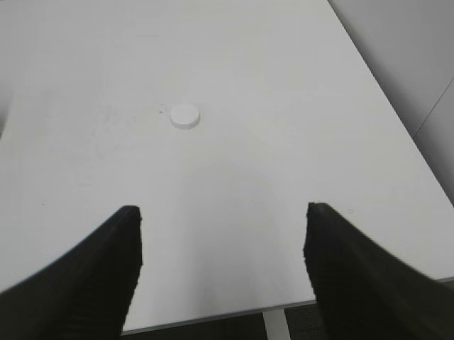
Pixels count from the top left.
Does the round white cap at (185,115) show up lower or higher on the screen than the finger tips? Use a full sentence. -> In the 2D image, the round white cap at (185,115) appears higher than the finger tips.
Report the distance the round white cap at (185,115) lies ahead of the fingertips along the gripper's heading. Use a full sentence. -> The gripper's remaining advance to be level with the round white cap at (185,115) is 352 mm.
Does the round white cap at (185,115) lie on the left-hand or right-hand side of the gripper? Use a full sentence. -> To reach the round white cap at (185,115), the hand has to go left.
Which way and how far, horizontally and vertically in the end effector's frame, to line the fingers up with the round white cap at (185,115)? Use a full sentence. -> In the gripper frame, pointing the fingers straight at the round white cap at (185,115) calls for a shift of 47 mm to the left and 69 mm down.
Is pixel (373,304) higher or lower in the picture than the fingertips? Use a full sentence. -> Pixel (373,304) is lower in the picture.
